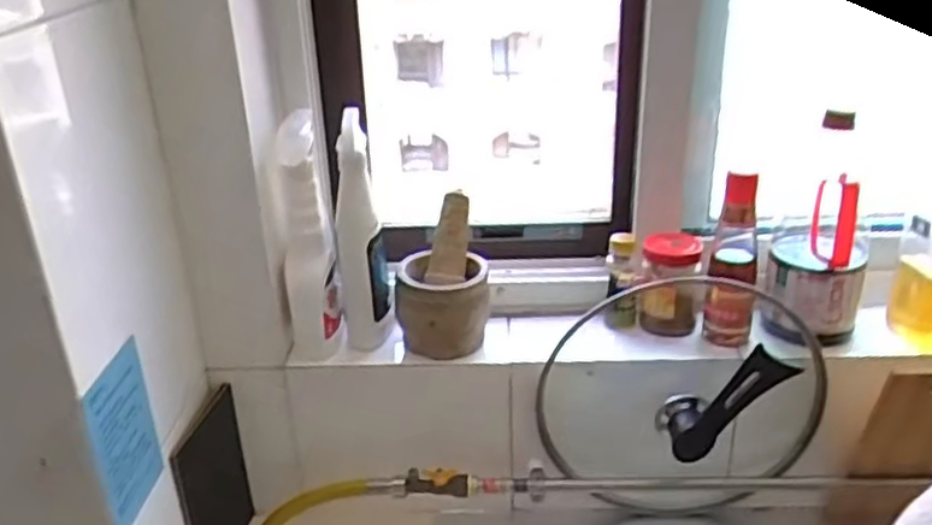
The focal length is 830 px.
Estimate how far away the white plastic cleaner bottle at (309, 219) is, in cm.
86.6
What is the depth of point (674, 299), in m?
0.90
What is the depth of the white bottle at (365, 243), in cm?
87.9
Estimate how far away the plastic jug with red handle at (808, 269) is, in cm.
89.3
